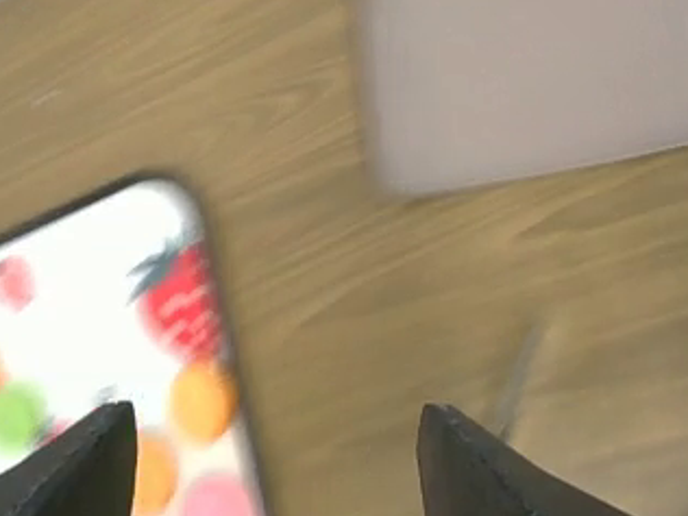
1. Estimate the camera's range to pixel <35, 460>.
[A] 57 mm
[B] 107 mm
[B]
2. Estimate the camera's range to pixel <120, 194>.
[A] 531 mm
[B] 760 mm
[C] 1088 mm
[A]
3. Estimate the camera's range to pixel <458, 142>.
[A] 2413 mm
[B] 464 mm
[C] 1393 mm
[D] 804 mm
[B]
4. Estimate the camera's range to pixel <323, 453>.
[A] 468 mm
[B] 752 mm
[A]
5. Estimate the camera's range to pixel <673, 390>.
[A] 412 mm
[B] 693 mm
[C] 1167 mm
[A]
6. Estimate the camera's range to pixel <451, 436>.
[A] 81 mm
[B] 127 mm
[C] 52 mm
[B]
